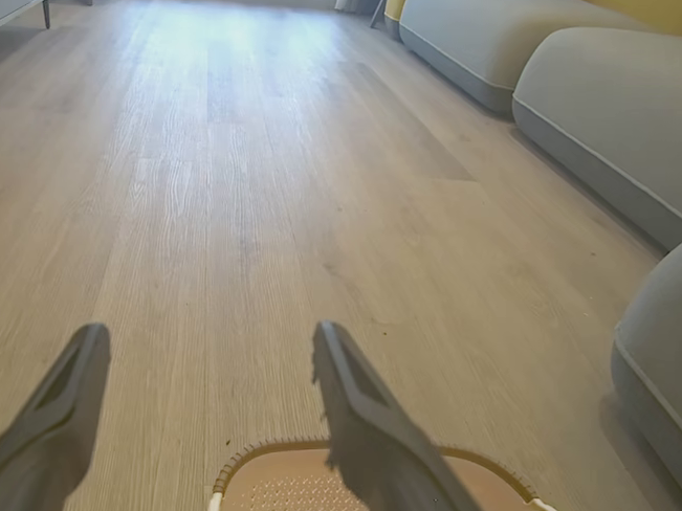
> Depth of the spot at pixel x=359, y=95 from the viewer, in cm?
210 centimeters
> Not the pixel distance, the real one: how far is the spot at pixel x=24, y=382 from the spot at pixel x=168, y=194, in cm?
62 centimeters
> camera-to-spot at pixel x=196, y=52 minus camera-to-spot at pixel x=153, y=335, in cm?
154 centimeters
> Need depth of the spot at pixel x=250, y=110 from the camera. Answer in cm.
176 centimeters
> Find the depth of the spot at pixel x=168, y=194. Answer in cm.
117 centimeters
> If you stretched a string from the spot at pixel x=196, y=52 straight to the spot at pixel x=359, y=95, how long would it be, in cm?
82 centimeters
